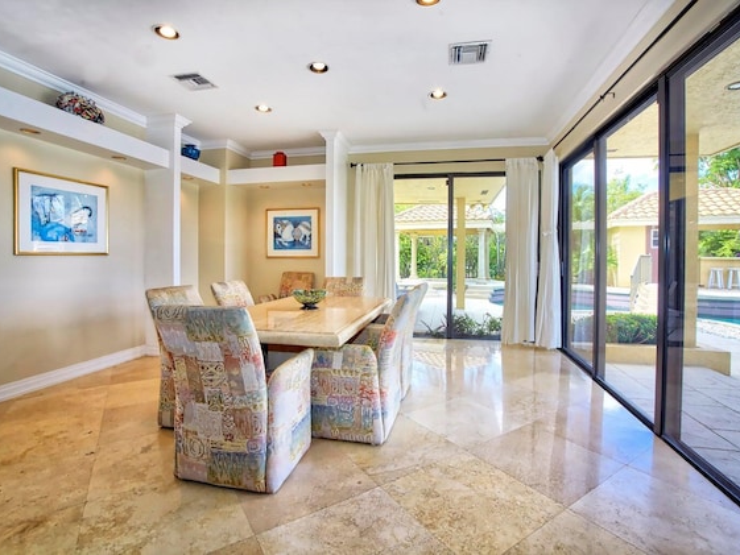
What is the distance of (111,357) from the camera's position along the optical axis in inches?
157

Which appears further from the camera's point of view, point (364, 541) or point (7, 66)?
point (7, 66)

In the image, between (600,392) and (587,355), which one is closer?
(600,392)

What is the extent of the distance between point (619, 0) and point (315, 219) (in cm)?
389

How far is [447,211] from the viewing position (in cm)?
514

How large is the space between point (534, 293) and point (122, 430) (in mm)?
4325

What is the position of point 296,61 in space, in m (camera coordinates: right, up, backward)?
(-0.56, 1.63, -2.96)

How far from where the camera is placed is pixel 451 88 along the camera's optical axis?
3.41 m

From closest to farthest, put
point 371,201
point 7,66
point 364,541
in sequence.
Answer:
point 364,541 < point 7,66 < point 371,201

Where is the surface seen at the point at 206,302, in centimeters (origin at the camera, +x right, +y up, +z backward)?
(-222, -34, -532)

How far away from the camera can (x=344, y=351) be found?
2.29 metres

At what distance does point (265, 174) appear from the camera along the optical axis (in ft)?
16.2

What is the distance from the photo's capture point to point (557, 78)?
3.22m

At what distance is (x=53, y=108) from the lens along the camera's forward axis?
3026 millimetres

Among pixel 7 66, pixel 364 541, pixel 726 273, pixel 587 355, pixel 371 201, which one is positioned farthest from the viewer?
pixel 371 201

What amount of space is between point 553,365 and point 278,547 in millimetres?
3339

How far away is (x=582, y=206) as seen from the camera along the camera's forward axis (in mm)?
4017

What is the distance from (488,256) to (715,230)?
3158 mm

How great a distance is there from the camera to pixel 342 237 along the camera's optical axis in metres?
5.03

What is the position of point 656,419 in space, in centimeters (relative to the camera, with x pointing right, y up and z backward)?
(179, -89, -244)

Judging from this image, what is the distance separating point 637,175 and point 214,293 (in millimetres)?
3287

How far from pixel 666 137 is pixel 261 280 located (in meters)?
4.71
